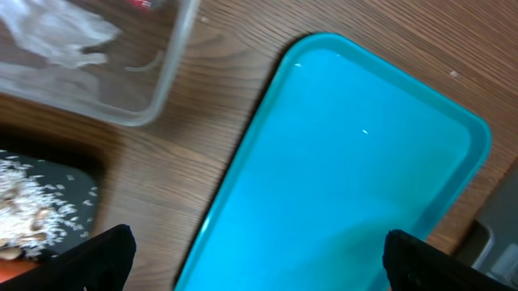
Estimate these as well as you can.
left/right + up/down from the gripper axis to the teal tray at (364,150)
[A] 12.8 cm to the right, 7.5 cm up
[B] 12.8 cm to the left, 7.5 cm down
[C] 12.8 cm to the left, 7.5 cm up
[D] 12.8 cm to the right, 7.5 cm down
[D]
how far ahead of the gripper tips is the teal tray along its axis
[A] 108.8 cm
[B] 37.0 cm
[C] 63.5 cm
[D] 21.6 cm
[D]
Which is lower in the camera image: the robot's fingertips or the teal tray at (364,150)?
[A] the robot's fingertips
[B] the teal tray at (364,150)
[A]
